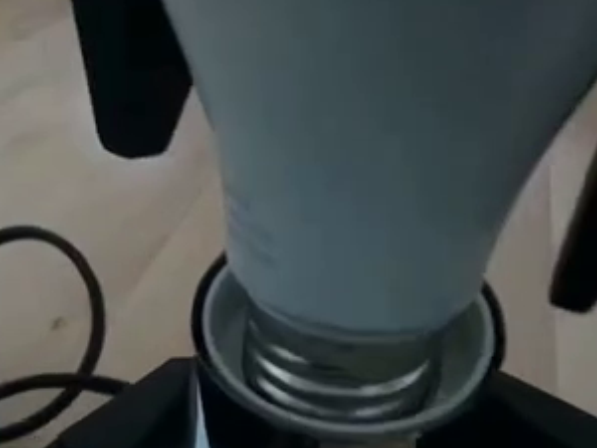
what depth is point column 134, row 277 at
I'd say 8.6 inches.

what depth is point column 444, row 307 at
I'd say 3.1 inches.

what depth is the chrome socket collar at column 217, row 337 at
I'd say 3.5 inches.

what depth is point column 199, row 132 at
I'd say 12.0 inches.

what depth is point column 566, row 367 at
I'd say 7.3 inches.

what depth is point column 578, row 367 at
I'd say 7.3 inches.

